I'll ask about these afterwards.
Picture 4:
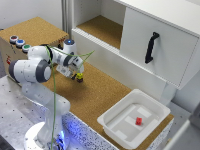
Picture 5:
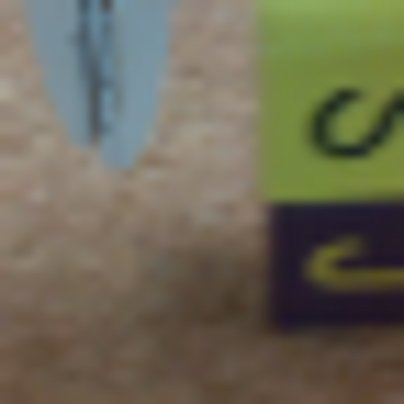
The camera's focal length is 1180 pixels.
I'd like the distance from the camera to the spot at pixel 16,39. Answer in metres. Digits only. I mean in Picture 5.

0.276

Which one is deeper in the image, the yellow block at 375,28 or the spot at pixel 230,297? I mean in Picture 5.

spot at pixel 230,297

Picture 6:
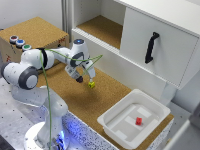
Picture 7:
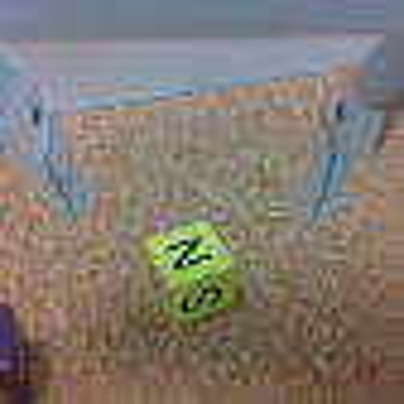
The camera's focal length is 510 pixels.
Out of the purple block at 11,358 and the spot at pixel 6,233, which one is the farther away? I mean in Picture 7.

spot at pixel 6,233

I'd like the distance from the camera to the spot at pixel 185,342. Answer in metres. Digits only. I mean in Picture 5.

0.224

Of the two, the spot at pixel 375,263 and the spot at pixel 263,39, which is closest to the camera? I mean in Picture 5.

spot at pixel 263,39

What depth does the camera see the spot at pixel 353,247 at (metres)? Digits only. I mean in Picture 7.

0.313

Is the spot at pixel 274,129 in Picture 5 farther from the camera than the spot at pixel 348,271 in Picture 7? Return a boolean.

False

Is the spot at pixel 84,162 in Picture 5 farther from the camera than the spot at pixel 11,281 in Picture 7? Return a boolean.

False

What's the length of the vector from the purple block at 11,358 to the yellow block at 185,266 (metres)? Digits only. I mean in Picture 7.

0.088

